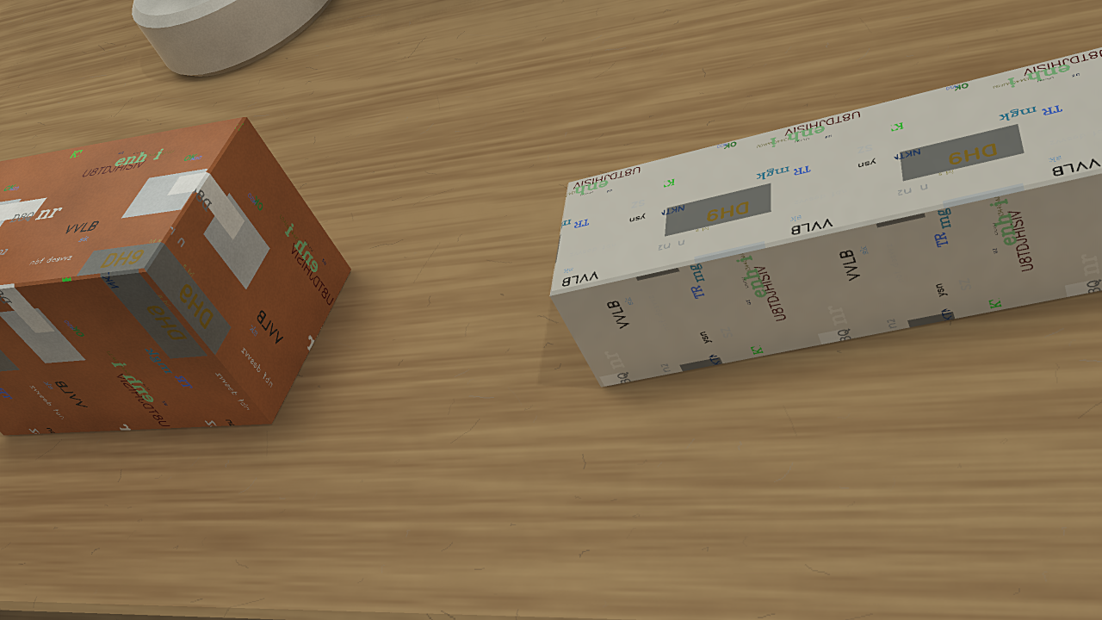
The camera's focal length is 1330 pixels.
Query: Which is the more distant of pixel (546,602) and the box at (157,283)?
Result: box at (157,283)
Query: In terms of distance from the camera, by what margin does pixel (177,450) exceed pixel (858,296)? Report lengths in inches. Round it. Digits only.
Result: 4
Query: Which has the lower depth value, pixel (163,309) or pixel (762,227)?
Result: pixel (762,227)
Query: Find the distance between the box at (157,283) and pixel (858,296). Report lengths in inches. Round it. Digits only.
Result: 8
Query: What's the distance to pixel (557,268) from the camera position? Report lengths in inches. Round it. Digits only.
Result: 14
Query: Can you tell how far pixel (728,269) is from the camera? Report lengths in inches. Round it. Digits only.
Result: 13
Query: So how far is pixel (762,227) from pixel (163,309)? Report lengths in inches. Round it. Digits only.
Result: 7
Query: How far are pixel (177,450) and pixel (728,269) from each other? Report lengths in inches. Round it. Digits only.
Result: 8
